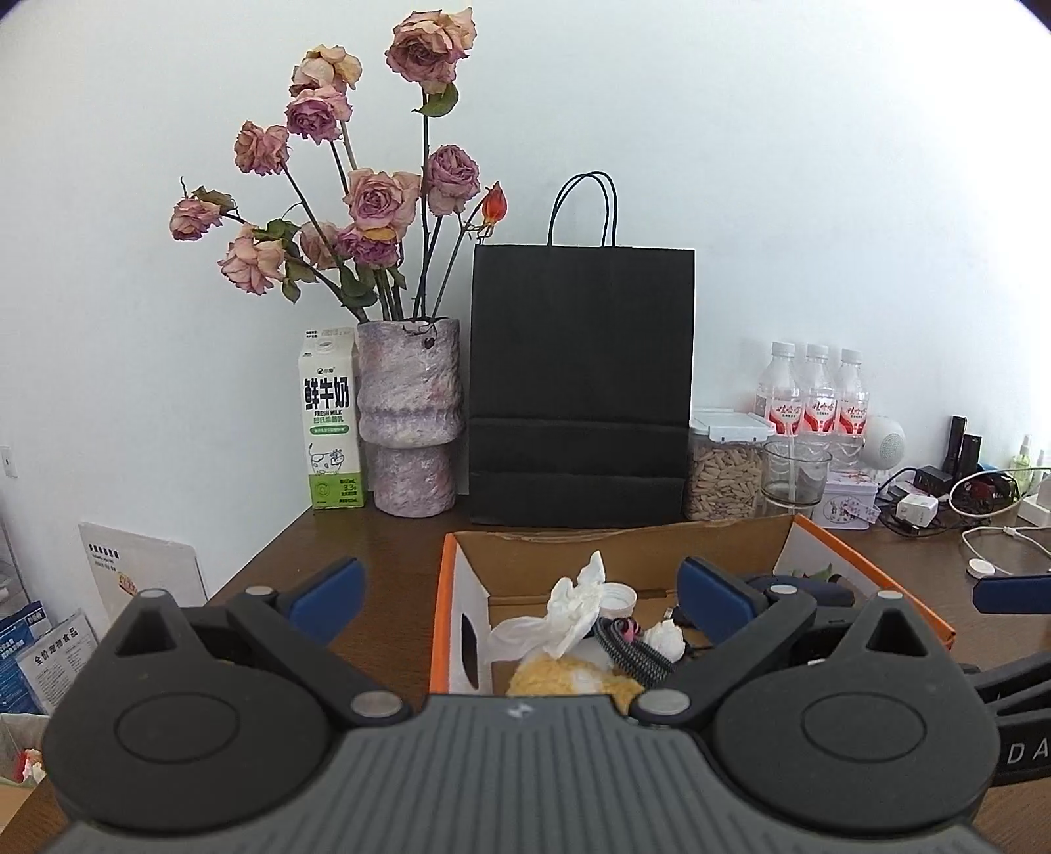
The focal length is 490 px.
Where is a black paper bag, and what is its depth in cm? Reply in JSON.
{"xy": [582, 336], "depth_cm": 53.4}
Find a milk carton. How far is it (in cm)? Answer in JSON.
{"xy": [326, 362], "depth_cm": 57.1}
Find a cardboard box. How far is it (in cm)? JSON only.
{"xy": [494, 576], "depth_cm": 40.5}
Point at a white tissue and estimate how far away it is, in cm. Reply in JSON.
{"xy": [556, 632], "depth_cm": 25.9}
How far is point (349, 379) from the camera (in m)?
0.580
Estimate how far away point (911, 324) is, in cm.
59.1
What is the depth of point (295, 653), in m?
0.068
